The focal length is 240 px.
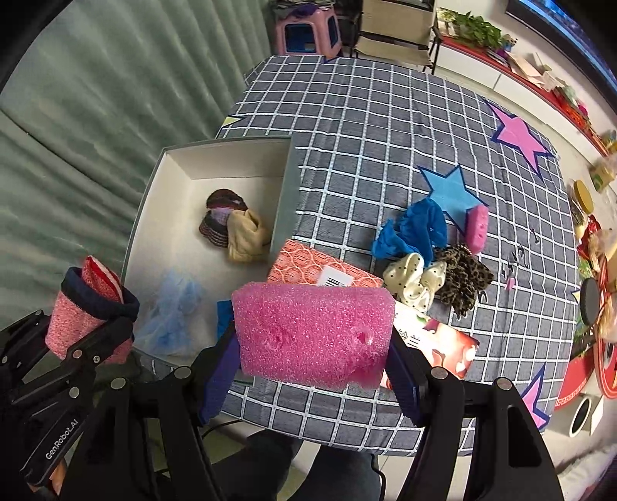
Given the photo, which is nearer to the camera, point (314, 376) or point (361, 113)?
point (314, 376)

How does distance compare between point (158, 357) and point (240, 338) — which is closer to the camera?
point (240, 338)

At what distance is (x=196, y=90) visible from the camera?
2.333 ft

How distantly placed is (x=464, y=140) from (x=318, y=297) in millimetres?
457

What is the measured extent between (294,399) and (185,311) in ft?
0.613

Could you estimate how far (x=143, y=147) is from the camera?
61.1 cm

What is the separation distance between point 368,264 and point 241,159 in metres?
0.231

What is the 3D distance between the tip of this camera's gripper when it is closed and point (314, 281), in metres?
0.042

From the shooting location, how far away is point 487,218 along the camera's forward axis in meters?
0.269

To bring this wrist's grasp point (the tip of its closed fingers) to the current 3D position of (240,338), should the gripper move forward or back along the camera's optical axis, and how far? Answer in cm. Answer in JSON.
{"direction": "back", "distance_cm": 2.6}

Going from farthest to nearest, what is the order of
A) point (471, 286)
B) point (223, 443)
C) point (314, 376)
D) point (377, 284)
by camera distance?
point (223, 443)
point (471, 286)
point (377, 284)
point (314, 376)

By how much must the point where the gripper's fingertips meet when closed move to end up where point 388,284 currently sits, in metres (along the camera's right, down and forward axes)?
(0.088, -0.012, 0.133)

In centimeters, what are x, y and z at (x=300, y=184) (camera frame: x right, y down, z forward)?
(-1.5, -11.9, 34.6)

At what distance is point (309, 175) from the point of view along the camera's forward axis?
1.141ft

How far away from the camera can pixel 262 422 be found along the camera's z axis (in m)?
0.266

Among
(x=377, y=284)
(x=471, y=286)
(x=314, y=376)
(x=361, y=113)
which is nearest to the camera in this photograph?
(x=314, y=376)

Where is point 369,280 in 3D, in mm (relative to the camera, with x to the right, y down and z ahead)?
(41, 12, 162)

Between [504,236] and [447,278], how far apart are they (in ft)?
0.520

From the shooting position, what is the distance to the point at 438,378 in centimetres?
7.0

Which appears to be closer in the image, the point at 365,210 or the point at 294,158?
the point at 294,158

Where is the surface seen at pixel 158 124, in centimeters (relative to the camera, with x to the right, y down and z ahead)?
(-55.6, -50.6, 62.3)

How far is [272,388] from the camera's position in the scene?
0.277m

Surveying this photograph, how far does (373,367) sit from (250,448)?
469mm

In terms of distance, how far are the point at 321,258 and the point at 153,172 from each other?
11.22 inches

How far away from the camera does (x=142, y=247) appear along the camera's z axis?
0.886 feet

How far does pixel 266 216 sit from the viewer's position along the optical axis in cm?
33.9

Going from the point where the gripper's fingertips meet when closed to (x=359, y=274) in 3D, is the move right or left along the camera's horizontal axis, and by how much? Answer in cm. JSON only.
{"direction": "right", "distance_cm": 3.3}
